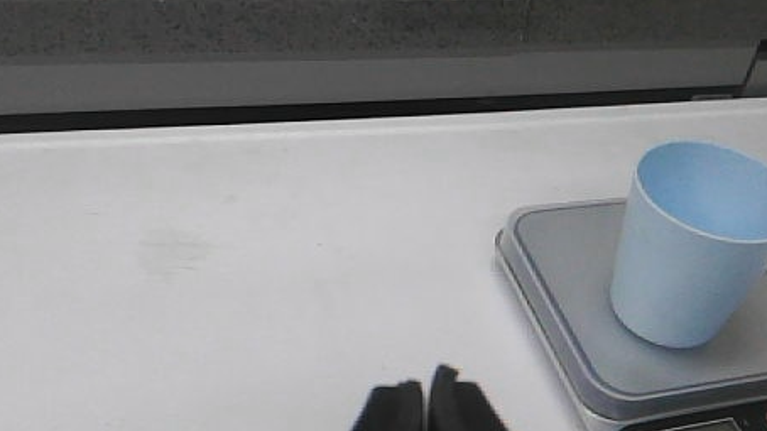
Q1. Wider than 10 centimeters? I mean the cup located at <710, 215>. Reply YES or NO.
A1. NO

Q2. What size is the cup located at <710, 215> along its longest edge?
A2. It's about 10.0 centimeters long.

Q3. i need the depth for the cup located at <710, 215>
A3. It's 42.2 centimeters away.

